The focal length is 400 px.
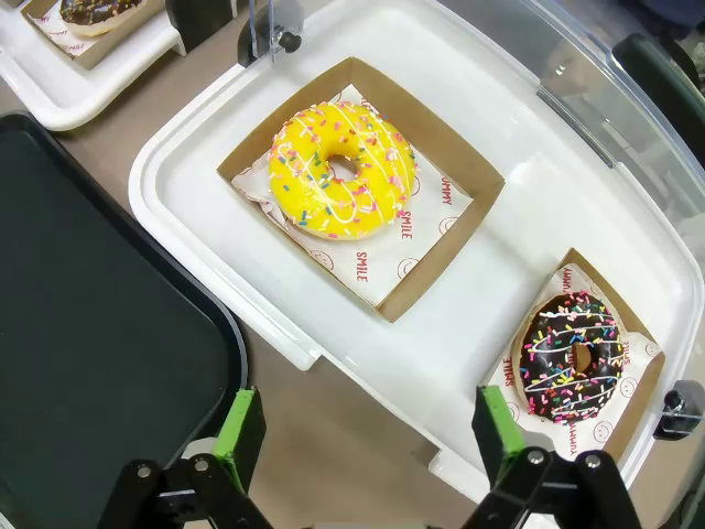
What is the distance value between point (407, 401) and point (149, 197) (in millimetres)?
212

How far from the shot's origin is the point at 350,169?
0.848 feet

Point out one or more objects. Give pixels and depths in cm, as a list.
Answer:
- yellow donut (342, 169): 25.8 cm

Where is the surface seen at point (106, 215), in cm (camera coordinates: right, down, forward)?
(-17.5, -4.1, 24.3)

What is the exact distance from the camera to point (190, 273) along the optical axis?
0.780 ft

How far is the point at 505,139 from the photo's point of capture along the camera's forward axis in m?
0.297

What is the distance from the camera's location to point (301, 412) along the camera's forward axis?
243 mm

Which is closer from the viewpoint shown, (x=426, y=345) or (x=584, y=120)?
(x=426, y=345)

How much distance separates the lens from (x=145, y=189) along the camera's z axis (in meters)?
0.232

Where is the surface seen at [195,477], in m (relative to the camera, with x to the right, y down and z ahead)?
(-0.039, 0.051, 0.084)

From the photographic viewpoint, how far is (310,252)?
251 millimetres

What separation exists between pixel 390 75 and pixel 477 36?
0.301ft

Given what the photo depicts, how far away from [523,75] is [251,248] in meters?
0.267

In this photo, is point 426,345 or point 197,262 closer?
point 197,262

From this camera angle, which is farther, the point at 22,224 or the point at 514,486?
the point at 22,224

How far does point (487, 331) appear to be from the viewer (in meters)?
0.264

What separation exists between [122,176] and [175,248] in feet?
0.274

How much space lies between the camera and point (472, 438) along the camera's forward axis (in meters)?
0.246
